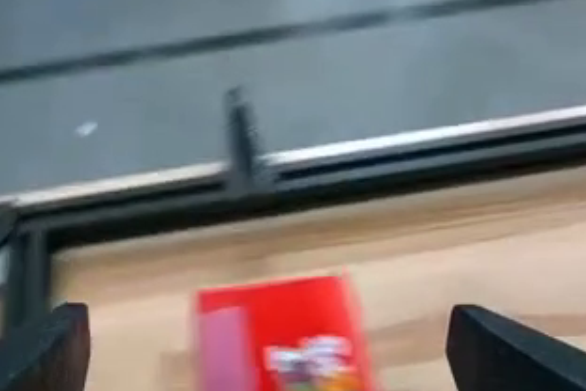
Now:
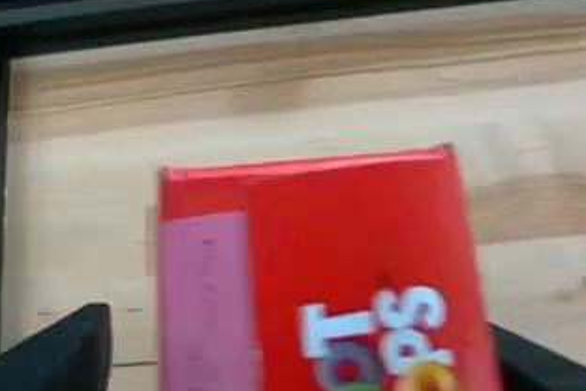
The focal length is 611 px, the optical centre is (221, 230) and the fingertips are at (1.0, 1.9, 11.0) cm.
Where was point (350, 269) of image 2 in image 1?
[296, 329]
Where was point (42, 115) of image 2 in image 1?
[78, 291]
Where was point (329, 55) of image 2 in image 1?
[287, 238]
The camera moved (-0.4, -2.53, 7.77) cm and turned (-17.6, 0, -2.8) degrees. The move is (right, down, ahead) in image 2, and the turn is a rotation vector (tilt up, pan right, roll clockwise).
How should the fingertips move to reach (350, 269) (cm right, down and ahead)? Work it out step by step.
Same point in image 1: (296, 329)
Lens distortion: small
With the camera's turn undone = (296, 329) rotated by (17.6, 0, 2.8) degrees = (295, 143)
Shift in y = 143 − 269 = -126 px
Pixels from centre = 143 − 230 = -87 px
Depth = (focal length × move down − pixels from centre × move ahead) ÷ shift = (611 × (-2.53) − (-87) × 7.77) ÷ (-126) = (-1545.83 − (-675.99)) ÷ (-126) = -869.84 ÷ (-126) = 6.9 cm
Right of the camera = (x − centre x) × depth ÷ focal length = (350 − 221) × 6.9 ÷ 611 = 1.5 cm
Down from the camera = (y − centre y) × depth ÷ focal length = (269 − 230) × 6.9 ÷ 611 = 0.4 cm
From the fingertips = (right, down, depth) − fingertips = (1.5, 0.4, 6.9) − (1.0, 1.9, 11.0) = (0.5, -1.5, -4.1) cm
If I closed now, would that point be between the fingertips? no
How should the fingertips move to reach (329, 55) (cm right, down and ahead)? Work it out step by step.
Same point in image 1: (287, 238)
Lens distortion: small
With the camera's turn undone = (287, 238) rotated by (17.6, 0, 2.8) degrees = (294, 48)
Shift in x = 294 − 329 = -35 px
Pixels from centre = 294 − 221 = 73 px
Depth = (focal length × move right − pixels from centre × move ahead) ÷ shift = (611 × (-0.4) − 73 × 7.77) ÷ (-35) = (-244.4 − 567.21) ÷ (-35) = -811.61 ÷ (-35) = 23.2 cm
Right of the camera = (x − centre x) × depth ÷ focal length = (329 − 221) × 23.2 ÷ 611 = 4.1 cm
Down from the camera = (y − centre y) × depth ÷ focal length = (55 − 230) × 23.2 ÷ 611 = -6.6 cm
From the fingertips = (right, down, depth) − fingertips = (4.1, -6.6, 23.2) − (1.0, 1.9, 11.0) = (3.1, -8.5, 12.2) cm
If I closed now, would that point be between the fingertips? no
